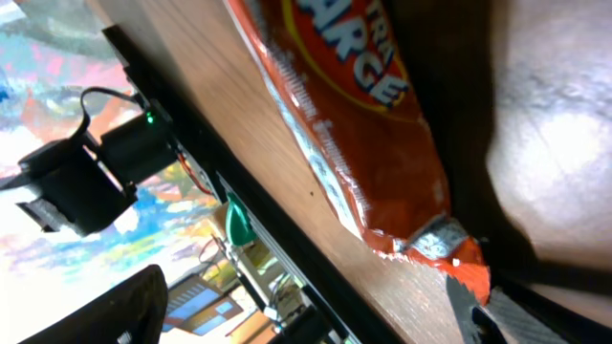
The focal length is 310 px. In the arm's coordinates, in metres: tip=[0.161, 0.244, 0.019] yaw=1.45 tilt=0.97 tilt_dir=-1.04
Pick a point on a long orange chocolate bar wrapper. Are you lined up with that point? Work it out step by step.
Long orange chocolate bar wrapper: pixel (321, 46)
Where the gripper would land, going straight down: (389, 209)
Gap right in the image ≈ -0.022 m
Gap up in the image ≈ 0.060 m
Image right, in the arm's axes = (cos(yaw), sin(yaw)) = (cos(1.45), sin(1.45)) = (0.121, 0.993)
Image up, in the arm's axes = (-sin(yaw), cos(yaw)) = (-0.993, 0.121)
Move = gap right · image right + gap up · image up = -0.022 · (0.121, 0.993) + 0.060 · (-0.993, 0.121) = (-0.062, -0.015) m
New position = tip + move = (0.161, 0.244) + (-0.062, -0.015) = (0.099, 0.229) m
Distance to move = √((-0.062)² + (-0.015)²) = 0.064 m
Lined up (within 0.02 m)? 0.064 ≥ 0.02, so no
